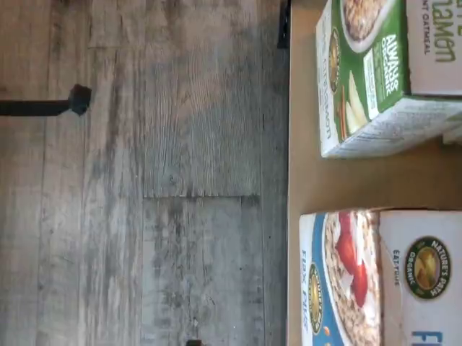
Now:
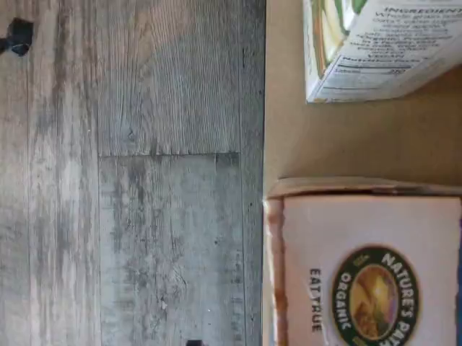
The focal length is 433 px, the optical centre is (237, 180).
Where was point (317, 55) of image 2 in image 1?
[338, 128]
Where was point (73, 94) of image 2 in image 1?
[124, 146]
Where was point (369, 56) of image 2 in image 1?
[379, 133]
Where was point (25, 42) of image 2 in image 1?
[84, 105]
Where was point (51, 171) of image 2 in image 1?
[102, 210]
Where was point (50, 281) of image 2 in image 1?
[97, 303]
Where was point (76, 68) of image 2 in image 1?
[128, 126]
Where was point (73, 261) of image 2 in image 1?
[118, 285]
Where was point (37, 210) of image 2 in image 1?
[88, 242]
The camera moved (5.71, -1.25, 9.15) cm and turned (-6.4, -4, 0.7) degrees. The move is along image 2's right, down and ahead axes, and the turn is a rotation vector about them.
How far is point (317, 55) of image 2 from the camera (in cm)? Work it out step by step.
Same point in image 1: (338, 128)
Lens distortion: small
With the camera's turn undone = (338, 128) rotated by (6.4, 4, -0.7) degrees = (372, 75)
Disparity in x = 372 - 317 = 55 px
Pixels from centre = 372 - 237 = 135 px
Depth = (focal length * move right - pixels from centre * move ahead) / disparity = (433 * 5.71 - 135 * 9.15) / 55 = (2472.43 - 1235.25) / 55 = 1237.18 / 55 = 22.5 cm
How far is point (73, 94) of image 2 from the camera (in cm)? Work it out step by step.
Same point in image 1: (124, 146)
Lens distortion: small
With the camera's turn undone = (124, 146) rotated by (6.4, 4, -0.7) degrees = (154, 99)
Disparity in x = 154 - 73 = 81 px
Pixels from centre = 154 - 237 = -83 px
Depth = (focal length * move right - pixels from centre * move ahead) / disparity = (433 * 5.71 - (-83) * 9.15) / 81 = (2472.43 - (-759.45)) / 81 = 3231.88 / 81 = 39.9 cm
